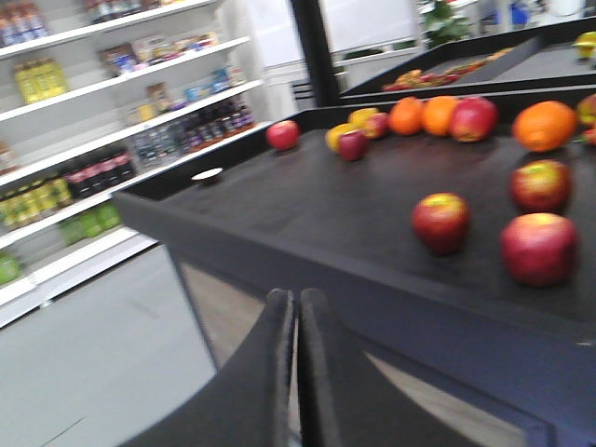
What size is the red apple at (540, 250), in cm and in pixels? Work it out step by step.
Real span ~ 7.9 cm
Edges: (540, 213), (540, 285)
Span in pixels = 285 - 213 = 72 px
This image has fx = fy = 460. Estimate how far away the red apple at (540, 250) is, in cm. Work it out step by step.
Distance from the camera = focal length * real span / span in pixels = 460 * 7.9 / 72 = 50.5 cm
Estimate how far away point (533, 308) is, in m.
0.494
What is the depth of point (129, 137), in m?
3.100
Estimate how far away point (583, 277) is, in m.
0.515
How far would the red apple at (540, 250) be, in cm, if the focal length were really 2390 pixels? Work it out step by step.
Distance from the camera = focal length * real span / span in pixels = 2390 * 7.9 / 72 = 262.2 cm
